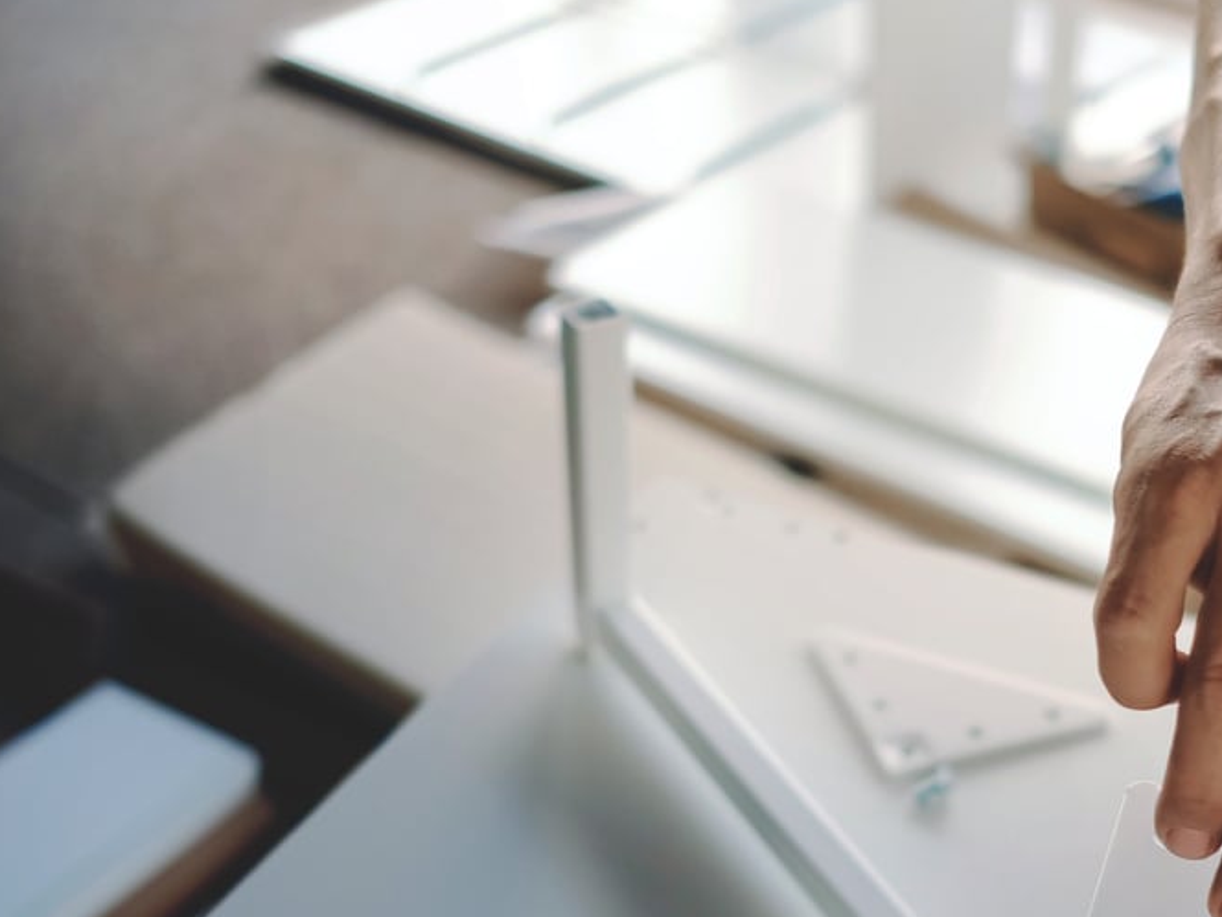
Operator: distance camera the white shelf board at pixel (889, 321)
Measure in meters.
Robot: ~1.215 m
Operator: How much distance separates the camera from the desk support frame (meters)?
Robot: ~0.665 m
